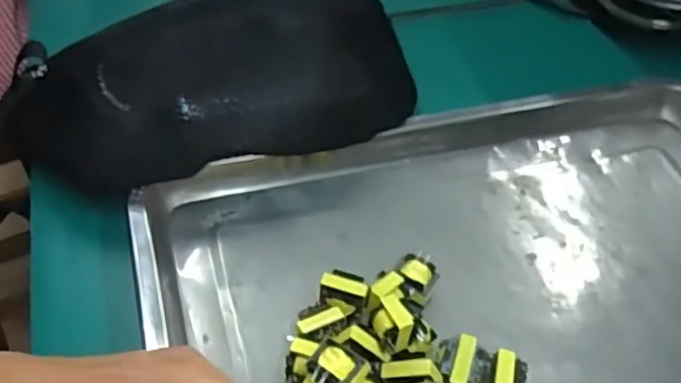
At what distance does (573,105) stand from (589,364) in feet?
0.62

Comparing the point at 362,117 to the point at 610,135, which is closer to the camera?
the point at 362,117

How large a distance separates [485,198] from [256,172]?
0.477 feet

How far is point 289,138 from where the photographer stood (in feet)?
1.34

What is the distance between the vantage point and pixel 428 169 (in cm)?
44.2

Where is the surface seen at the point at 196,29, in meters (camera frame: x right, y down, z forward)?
(-0.095, -0.104, 0.423)

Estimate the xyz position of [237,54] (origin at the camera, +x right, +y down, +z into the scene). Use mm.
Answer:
(-69, -88, 429)

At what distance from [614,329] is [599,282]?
0.03 meters

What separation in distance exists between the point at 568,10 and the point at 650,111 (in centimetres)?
16.4

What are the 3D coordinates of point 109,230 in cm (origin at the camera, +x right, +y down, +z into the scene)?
(-14.6, 2.5, 39.8)

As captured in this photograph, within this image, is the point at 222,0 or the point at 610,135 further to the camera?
the point at 610,135

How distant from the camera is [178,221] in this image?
0.40 metres

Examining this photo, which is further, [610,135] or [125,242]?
[610,135]

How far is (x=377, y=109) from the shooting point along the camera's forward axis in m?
0.43

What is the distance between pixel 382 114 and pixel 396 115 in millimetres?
11

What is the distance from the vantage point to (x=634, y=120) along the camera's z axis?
48.4 centimetres

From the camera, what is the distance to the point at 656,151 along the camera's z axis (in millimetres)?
473

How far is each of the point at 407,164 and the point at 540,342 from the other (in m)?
0.14

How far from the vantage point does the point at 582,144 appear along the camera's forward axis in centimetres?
46.8

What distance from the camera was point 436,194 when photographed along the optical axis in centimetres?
42.8

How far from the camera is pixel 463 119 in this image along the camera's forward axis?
45.4cm
